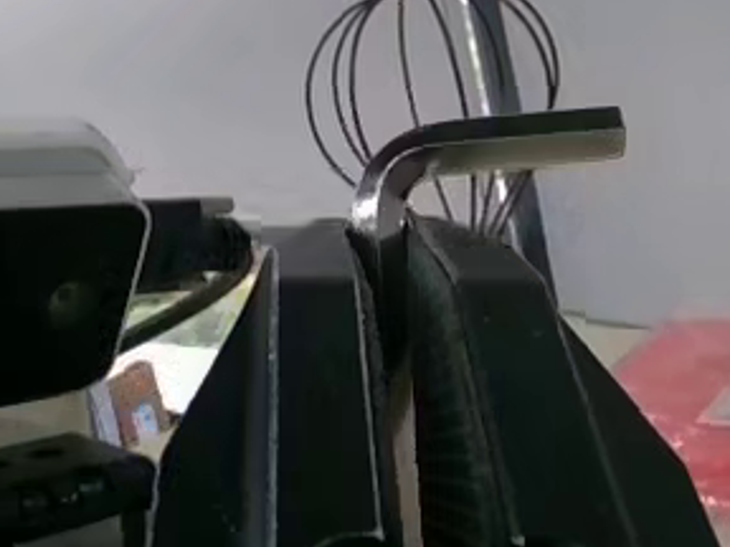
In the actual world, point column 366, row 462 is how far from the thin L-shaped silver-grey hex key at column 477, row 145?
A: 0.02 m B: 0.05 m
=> B
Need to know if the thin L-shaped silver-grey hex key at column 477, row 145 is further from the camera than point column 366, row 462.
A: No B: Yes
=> B
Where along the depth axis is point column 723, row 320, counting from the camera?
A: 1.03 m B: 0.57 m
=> B
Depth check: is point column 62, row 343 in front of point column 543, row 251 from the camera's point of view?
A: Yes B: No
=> A
